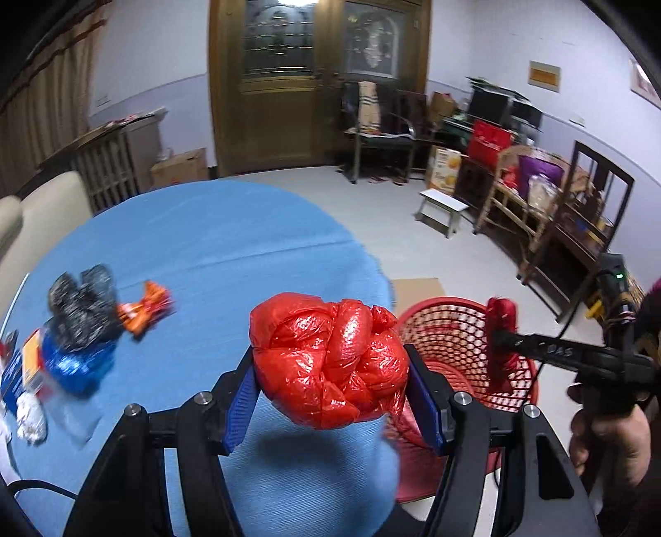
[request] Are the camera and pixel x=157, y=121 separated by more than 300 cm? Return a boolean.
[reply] false
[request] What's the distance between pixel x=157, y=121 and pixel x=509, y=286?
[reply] I'd say 313 cm.
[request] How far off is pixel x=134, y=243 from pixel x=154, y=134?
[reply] I'd say 219 cm.
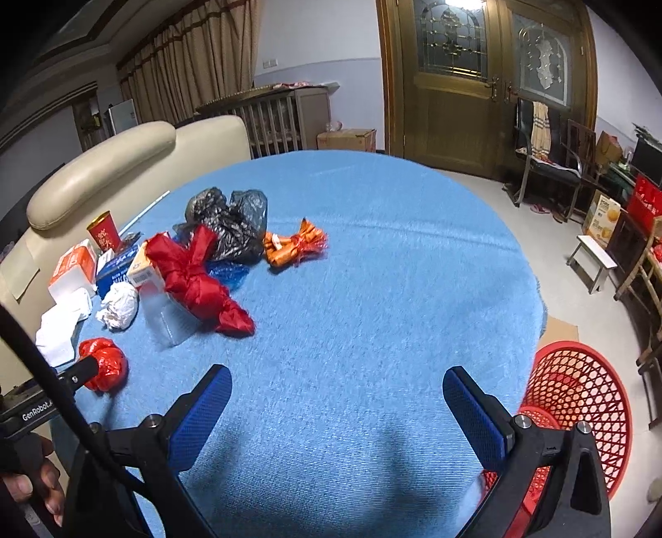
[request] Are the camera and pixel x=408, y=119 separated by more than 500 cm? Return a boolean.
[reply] false
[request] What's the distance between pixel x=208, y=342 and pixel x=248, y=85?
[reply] I'd say 306 cm.
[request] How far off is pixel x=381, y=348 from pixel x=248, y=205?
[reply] I'd say 21 cm.
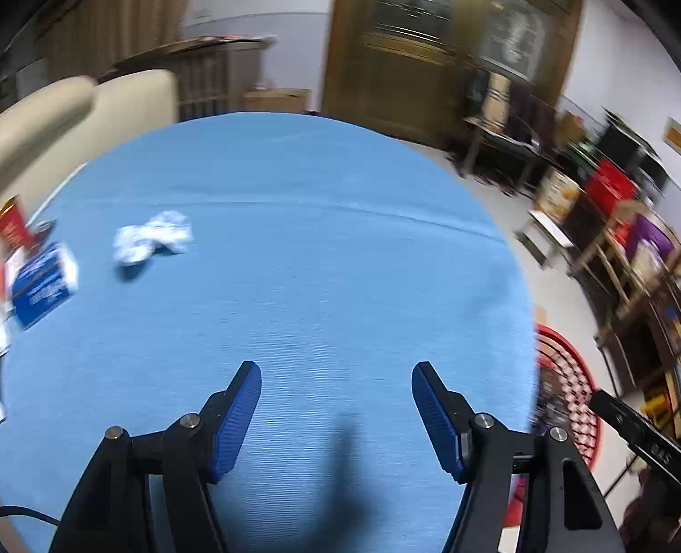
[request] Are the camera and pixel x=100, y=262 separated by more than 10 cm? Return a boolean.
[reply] true
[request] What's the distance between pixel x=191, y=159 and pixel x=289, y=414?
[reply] I'd say 43 cm.
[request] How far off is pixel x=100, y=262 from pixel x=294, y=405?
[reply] I'd say 27 cm.
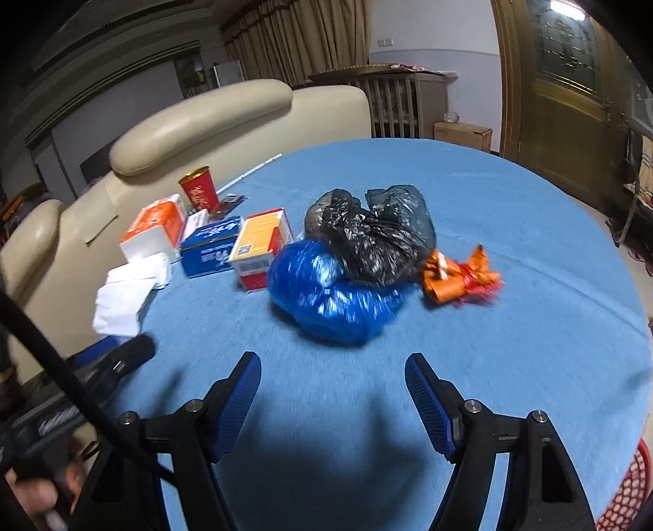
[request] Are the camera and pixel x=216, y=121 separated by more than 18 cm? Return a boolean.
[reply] true
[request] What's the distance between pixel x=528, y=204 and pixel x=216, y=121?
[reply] I'd say 66 cm.
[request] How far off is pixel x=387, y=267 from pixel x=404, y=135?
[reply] I'd say 207 cm.
